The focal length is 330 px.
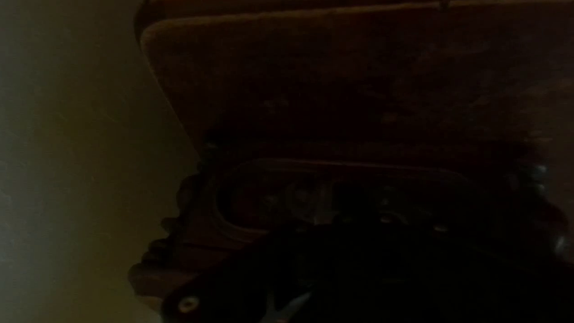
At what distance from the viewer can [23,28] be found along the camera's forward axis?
27.8cm

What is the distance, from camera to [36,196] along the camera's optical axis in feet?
1.035

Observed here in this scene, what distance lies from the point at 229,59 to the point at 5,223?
0.863 feet

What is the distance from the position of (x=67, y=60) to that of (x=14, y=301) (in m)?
0.242

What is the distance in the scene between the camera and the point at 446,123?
197 mm

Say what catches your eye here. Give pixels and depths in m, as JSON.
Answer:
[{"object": "drawer", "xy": [243, 198], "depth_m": 0.218}, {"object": "wall", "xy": [57, 157], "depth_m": 0.325}]

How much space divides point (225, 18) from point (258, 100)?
0.182 feet

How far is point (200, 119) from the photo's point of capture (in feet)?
0.813

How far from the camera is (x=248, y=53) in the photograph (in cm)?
19.4

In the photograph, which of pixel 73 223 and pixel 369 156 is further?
pixel 73 223

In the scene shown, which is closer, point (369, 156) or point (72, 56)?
point (369, 156)

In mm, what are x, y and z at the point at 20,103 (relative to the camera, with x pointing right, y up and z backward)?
(-226, 49, -286)

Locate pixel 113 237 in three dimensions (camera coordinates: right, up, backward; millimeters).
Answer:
(-212, -93, -408)

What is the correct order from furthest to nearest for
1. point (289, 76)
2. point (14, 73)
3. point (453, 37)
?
1. point (14, 73)
2. point (289, 76)
3. point (453, 37)

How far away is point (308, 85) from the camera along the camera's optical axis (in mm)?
201

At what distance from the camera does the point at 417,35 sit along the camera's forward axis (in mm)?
163

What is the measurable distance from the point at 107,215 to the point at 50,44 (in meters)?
0.192

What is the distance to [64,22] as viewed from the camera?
0.993ft
